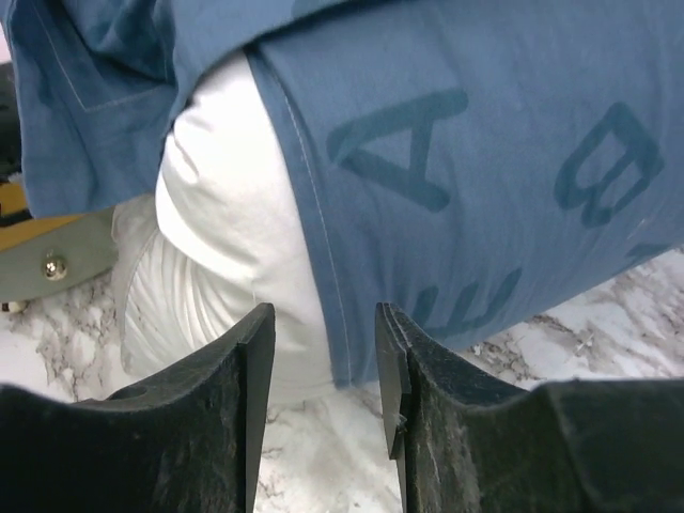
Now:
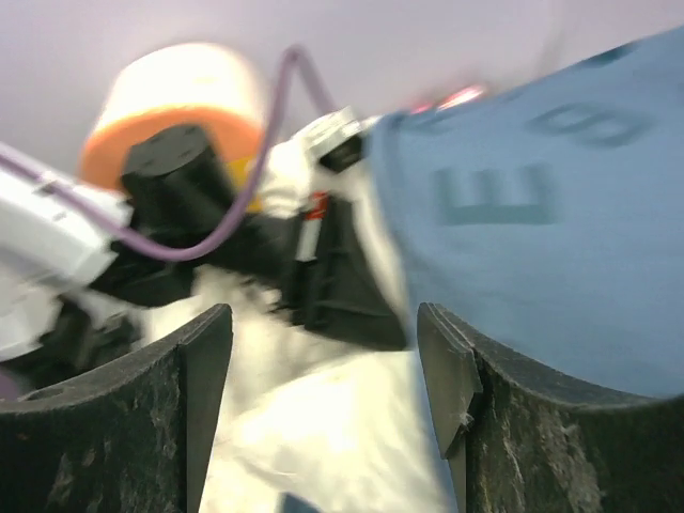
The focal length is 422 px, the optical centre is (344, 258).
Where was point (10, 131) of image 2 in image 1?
out of view
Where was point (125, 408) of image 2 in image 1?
on the gripper
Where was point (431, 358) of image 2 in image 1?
on the gripper
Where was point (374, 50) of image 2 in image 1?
out of view
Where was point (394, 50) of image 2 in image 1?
out of view
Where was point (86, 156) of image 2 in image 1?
out of view
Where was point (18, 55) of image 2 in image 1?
out of view
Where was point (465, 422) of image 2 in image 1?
on the gripper
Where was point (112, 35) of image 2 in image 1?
out of view
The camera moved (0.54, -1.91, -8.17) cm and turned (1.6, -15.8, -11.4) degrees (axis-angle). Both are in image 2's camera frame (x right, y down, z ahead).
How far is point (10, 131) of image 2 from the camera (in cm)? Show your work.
Same point in image 1: out of view, so can't triangulate
Depth by eye ~ 54.4 cm
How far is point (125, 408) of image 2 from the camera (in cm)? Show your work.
Same point in image 1: it moves with the camera, so can't triangulate
Depth by eye ~ 7.3 cm
